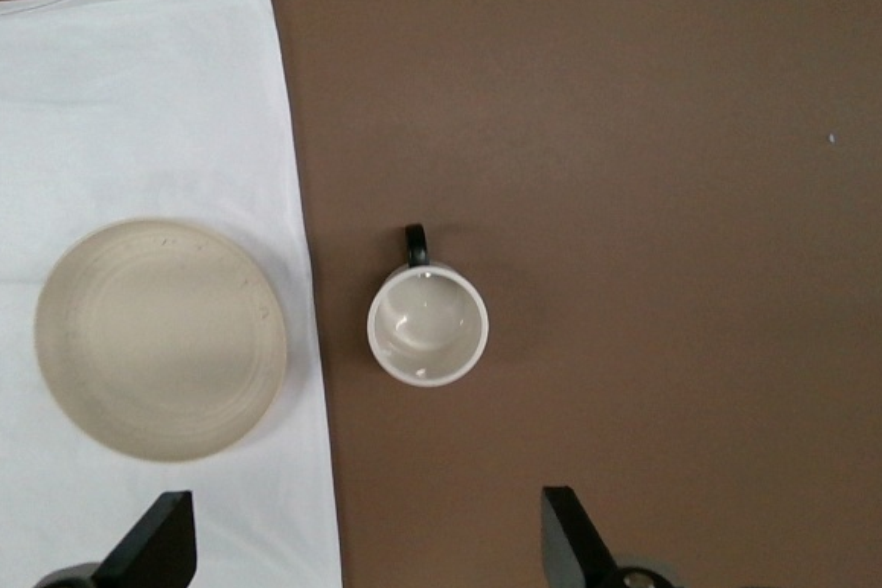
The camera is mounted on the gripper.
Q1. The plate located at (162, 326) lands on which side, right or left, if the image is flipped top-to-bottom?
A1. left

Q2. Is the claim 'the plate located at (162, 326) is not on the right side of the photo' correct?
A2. yes

